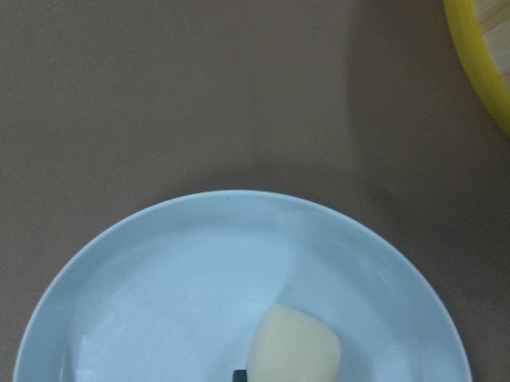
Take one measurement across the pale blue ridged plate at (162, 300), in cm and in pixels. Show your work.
True span ~ 14.7 cm
Edge pixels: (49, 286), (429, 286)
Span in the image = 429 - 49 = 380 px
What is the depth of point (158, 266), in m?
0.163
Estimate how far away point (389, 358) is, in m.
0.159
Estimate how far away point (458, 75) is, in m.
0.158
